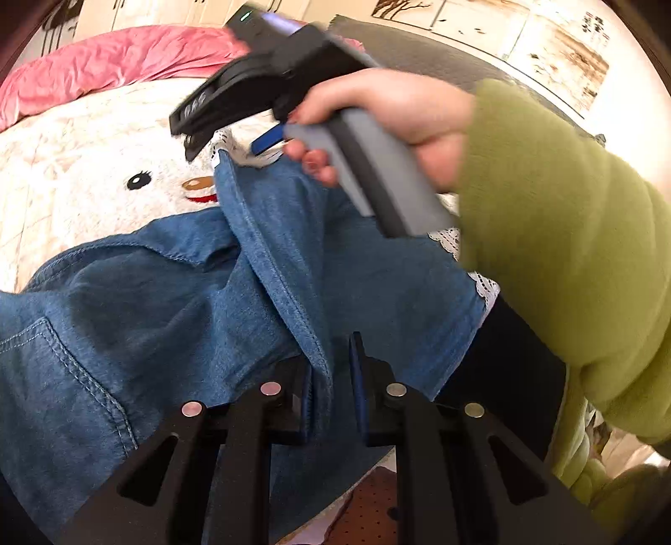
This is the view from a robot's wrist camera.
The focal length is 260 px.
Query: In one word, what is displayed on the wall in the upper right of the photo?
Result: Artwork
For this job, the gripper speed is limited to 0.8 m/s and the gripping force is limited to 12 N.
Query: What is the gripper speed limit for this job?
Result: The gripper speed limit is 0.8 m/s.
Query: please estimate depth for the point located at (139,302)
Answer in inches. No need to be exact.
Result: 4
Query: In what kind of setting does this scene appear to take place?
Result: On a bed in a bedroom
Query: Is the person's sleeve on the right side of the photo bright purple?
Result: No, the sleeve on the right is green.
